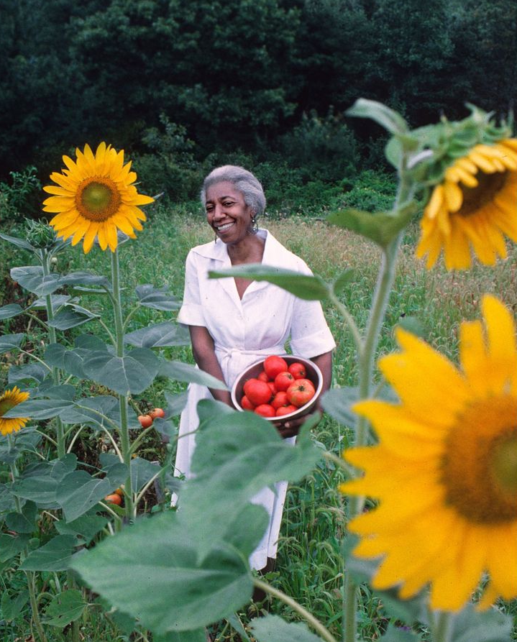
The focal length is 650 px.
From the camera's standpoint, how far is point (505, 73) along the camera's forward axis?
469 cm

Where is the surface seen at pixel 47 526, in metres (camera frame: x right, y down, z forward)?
(-0.67, 0.65, 2.04)

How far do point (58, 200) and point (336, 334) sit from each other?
6.67 feet

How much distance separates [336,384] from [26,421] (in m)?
1.16

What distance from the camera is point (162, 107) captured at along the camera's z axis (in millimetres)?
9403

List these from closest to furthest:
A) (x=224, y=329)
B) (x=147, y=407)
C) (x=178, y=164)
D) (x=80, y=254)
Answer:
(x=224, y=329) → (x=147, y=407) → (x=80, y=254) → (x=178, y=164)

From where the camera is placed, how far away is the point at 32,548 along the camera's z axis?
1.56 m

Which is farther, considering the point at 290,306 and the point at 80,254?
the point at 80,254

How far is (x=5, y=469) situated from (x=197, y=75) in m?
8.37

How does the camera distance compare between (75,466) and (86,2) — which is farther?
(86,2)

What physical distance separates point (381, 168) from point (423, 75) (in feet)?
6.59

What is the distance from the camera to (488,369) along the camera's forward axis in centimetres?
36

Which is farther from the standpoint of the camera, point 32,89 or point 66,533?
point 32,89

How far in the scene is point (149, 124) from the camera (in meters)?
9.54

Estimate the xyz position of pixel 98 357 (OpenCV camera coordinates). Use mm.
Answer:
(-284, 65, 1152)

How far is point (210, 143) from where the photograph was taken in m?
9.36

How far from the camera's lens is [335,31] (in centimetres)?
746

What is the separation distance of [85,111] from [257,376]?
755cm

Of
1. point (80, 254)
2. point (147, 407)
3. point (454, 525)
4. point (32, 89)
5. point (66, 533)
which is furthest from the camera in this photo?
point (32, 89)

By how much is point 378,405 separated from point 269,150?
9291 millimetres

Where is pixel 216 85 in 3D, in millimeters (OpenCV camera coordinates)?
(-615, -3418, 9438)

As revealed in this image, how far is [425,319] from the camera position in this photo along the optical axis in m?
3.15

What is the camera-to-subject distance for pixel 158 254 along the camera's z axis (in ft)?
14.9
